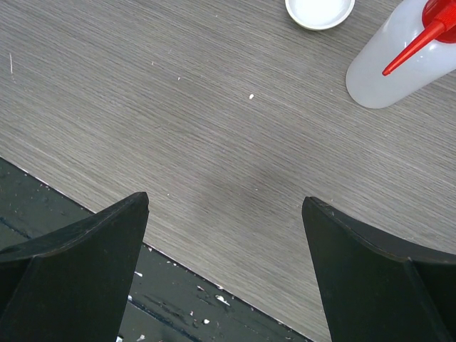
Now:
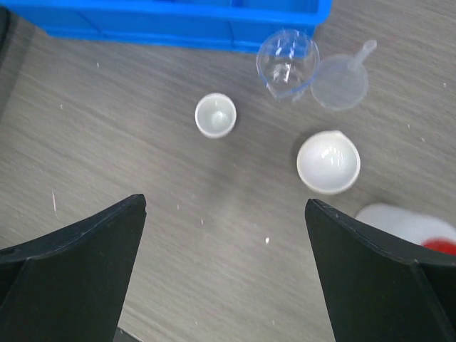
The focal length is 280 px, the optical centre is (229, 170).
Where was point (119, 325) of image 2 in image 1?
[79, 202]
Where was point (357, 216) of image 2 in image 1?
[351, 66]
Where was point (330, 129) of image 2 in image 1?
out of view
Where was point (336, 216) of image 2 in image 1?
on the gripper
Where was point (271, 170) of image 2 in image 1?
[257, 20]
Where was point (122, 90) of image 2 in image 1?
out of view
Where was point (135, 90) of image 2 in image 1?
out of view
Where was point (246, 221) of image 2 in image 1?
[229, 77]
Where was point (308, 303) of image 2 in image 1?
[297, 167]
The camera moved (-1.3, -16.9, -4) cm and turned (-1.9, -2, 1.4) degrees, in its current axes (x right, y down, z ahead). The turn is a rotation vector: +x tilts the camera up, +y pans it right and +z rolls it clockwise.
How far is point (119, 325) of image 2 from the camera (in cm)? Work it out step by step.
Match in image 1: (79, 202)
Lens distortion: small
With the camera's turn undone = (79, 202) rotated by (1.9, 2, -1.4) degrees = (93, 196)
Shift in y = 196 − 325 = -129 px
Pixels from centre = 196 − 170 = 26 px
Depth = (focal length × move down − pixels from centre × move ahead) / shift = (280 × (-16.9) − 26 × (-4)) / (-129) = (-4732 − (-104)) / (-129) = -4628 / (-129) = 35.9 cm
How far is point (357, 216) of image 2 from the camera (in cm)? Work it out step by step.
Match in image 1: (351, 66)
Lens distortion: small
With the camera's turn undone = (351, 66) rotated by (1.9, 2, -1.4) degrees = (362, 50)
Shift in y = 50 − 216 = -166 px
Pixels from centre = 50 − 170 = -120 px
Depth = (focal length × move down − pixels from centre × move ahead) / shift = (280 × (-16.9) − (-120) × (-4)) / (-166) = (-4732 − 480) / (-166) = -5212 / (-166) = 31.4 cm
